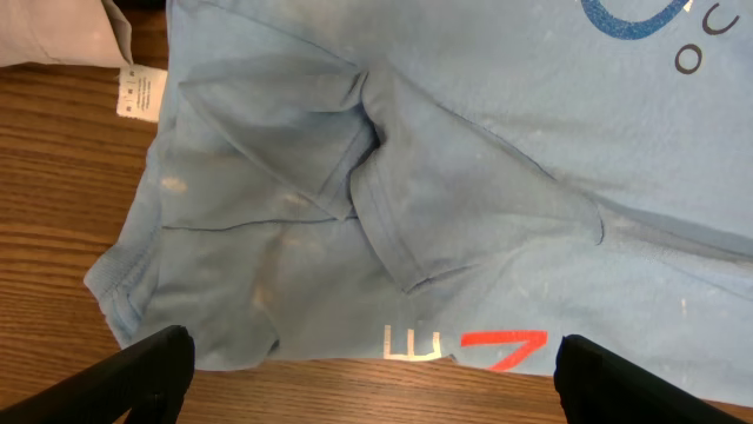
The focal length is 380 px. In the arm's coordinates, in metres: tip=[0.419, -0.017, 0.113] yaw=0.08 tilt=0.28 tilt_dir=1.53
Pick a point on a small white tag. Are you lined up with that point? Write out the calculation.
Small white tag: at (142, 78)
Spot straight below the gripper: (369, 236)
Gap right in the image: about -0.116 m
Gap up in the image: about 0.082 m
Image right, in the arm's axes = (cos(yaw), sin(yaw)) = (cos(0.08), sin(0.08)) = (0.997, 0.080)
Image up, in the arm's axes = (-sin(yaw), cos(yaw)) = (-0.080, 0.997)
Move = gap right * image right + gap up * image up = -0.116 * (0.997, 0.080) + 0.082 * (-0.080, 0.997) = (-0.122, 0.072) m
Target = tip + move = (0.419, -0.017) + (-0.122, 0.072) = (0.297, 0.055) m
Length of the move = sqrt((-0.122)^2 + 0.072^2) = 0.142 m
Lined up (within 0.02 m)? 0.142 >= 0.02, so no
